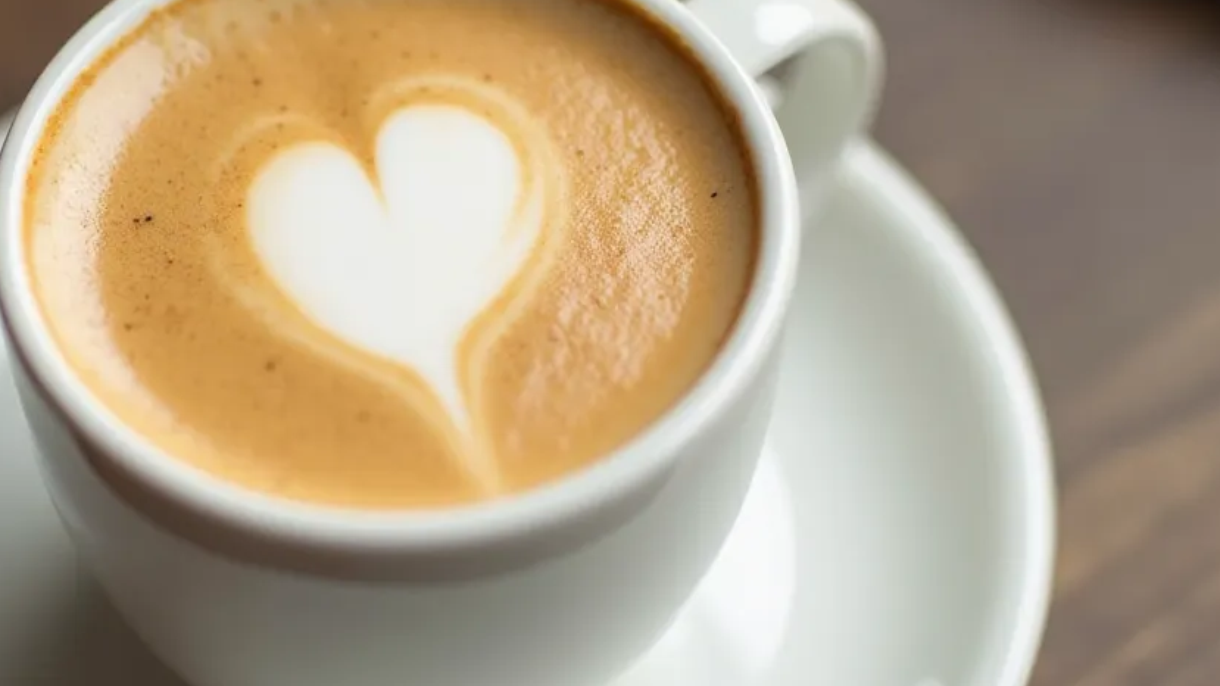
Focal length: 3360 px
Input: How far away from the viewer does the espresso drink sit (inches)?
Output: 12.9 inches from the camera.
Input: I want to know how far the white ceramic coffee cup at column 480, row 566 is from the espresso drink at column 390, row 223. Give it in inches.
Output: About 1.6 inches.
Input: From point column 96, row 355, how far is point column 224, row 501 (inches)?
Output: I'd say 1.0 inches.
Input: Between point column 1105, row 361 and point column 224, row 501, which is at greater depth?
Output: Point column 1105, row 361 is deeper.
